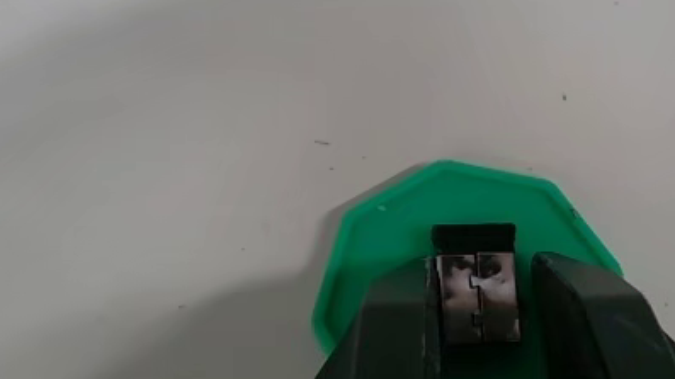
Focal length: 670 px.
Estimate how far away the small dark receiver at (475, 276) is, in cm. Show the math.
Physical span ≈ 1.8 cm
Edge pixels: (472, 224), (480, 343)
Span in pixels = √((480 − 472)² + (343 − 224)²) = 119 px
Distance from the camera = focal length × physical span ÷ span in pixels = 670 × 1.8 ÷ 119 = 10.1 cm
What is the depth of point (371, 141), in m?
0.12
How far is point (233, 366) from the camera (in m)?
0.10
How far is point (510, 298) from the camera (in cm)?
9.9
